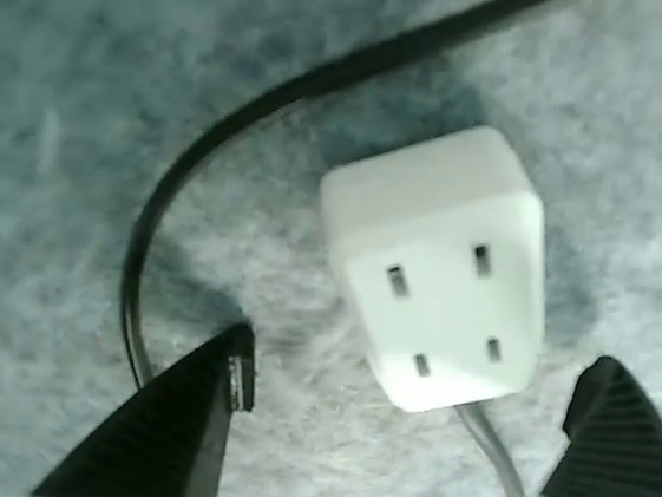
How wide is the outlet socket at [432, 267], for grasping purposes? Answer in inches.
My estimate is 1.3 in.

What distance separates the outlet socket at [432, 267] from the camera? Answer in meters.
About 0.084 m from the camera.

